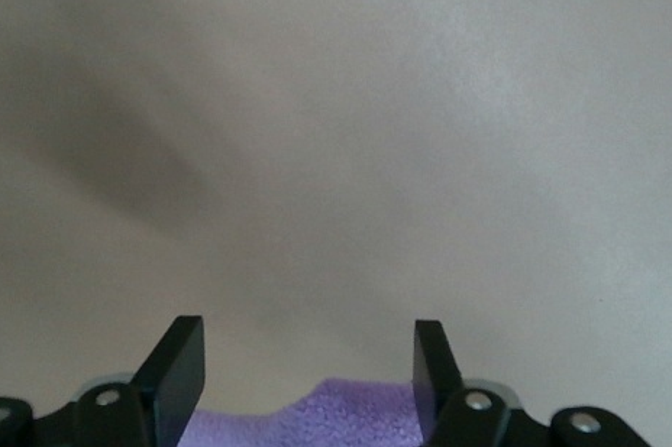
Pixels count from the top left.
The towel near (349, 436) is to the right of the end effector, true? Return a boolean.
true

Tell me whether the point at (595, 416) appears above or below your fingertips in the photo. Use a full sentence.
The point at (595, 416) appears below the fingertips in the photo.

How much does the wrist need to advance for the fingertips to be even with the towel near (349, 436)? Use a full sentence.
The towel near (349, 436) lies ahead of the gripper tips, along the gripper axis, by 8 millimeters.

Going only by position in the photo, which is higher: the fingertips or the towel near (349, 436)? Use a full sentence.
The fingertips are higher in the photo.

